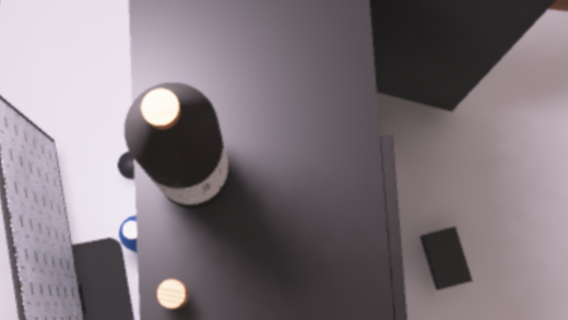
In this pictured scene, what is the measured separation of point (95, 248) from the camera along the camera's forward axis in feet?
5.049

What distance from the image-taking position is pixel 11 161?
3.843ft

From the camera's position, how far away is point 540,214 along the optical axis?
62.34 inches

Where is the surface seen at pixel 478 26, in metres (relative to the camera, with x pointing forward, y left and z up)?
(1.197, -0.273, 0.188)

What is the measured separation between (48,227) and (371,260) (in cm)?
62.0

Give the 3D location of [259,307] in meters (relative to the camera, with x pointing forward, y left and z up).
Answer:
(0.934, 0.028, -0.172)

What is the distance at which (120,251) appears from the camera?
60.59 inches

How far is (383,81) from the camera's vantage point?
1.545 meters

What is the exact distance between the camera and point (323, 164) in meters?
0.968

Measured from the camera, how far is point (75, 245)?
153.9 cm

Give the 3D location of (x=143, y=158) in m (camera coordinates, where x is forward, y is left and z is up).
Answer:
(0.716, 0.126, 0.002)

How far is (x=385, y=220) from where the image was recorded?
957mm

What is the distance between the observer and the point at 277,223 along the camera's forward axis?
3.127ft
